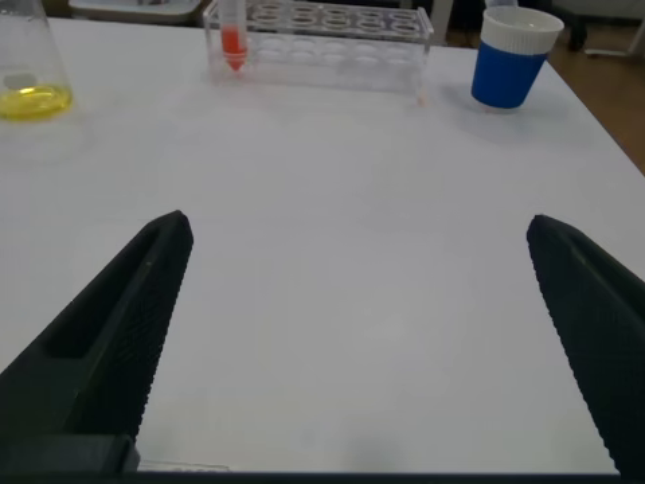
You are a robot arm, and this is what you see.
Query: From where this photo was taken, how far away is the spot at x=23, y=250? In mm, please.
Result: about 303 mm
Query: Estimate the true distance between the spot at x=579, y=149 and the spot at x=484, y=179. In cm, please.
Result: about 12.9 cm
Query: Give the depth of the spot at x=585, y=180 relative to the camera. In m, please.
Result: about 0.400 m
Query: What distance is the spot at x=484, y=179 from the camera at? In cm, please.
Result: about 39.4 cm
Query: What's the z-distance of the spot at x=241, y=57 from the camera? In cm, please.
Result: about 49.5 cm
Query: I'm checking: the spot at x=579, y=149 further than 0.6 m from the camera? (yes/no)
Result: no
